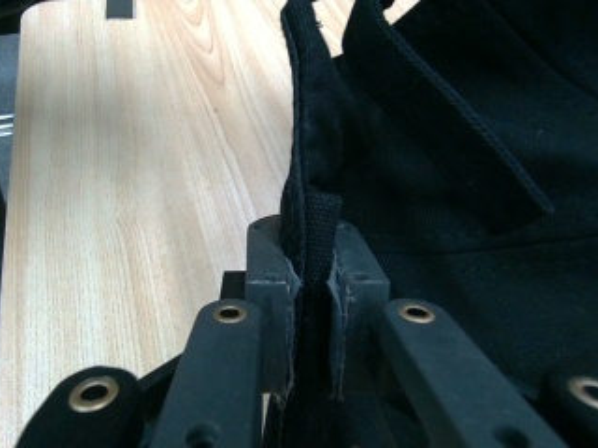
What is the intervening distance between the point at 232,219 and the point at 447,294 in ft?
0.338

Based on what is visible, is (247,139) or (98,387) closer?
(98,387)

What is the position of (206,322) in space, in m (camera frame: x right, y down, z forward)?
(-0.015, 0.016, 0.066)

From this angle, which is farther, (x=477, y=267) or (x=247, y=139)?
(x=247, y=139)

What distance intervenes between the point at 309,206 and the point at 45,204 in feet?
0.548

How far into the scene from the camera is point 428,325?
0.220ft

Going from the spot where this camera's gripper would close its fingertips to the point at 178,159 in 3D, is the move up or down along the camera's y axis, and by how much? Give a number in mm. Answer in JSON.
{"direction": "up", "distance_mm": 42}

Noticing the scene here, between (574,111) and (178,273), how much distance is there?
0.189m

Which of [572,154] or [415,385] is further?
[572,154]

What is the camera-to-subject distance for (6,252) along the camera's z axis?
0.563 feet

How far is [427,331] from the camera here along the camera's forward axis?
0.215 ft

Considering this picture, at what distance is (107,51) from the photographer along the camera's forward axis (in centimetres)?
27.6

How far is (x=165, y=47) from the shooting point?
28.8 centimetres

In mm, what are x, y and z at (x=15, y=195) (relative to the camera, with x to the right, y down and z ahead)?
(-142, -15, 191)

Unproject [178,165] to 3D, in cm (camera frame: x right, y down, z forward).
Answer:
(-6.7, -3.3, 22.0)

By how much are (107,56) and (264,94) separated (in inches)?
4.53

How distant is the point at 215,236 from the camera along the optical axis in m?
0.195

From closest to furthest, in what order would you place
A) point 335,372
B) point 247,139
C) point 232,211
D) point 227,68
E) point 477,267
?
point 335,372
point 477,267
point 232,211
point 247,139
point 227,68

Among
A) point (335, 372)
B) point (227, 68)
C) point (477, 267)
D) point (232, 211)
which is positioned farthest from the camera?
point (227, 68)

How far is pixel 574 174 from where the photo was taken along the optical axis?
0.178 metres

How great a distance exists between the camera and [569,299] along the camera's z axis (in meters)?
0.165

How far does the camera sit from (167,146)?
227mm

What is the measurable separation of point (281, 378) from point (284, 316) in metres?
0.012

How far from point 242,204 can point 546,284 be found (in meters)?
0.136

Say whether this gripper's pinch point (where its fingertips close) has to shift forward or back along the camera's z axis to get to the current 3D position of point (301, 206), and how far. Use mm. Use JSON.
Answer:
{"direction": "back", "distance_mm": 30}

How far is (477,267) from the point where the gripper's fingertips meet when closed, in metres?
0.085

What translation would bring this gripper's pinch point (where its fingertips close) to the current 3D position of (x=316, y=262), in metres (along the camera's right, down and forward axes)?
(0.005, 0.001, -0.030)
